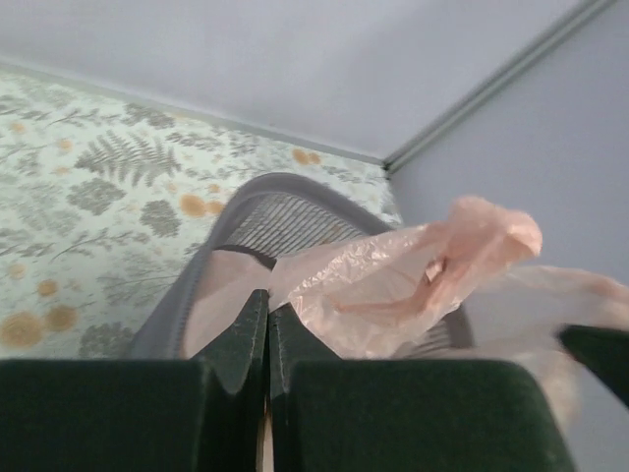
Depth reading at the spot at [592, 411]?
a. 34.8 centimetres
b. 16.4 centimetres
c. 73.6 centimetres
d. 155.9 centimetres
c.
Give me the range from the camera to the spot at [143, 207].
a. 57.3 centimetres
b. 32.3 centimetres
a.
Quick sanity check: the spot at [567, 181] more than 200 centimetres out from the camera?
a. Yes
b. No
b.
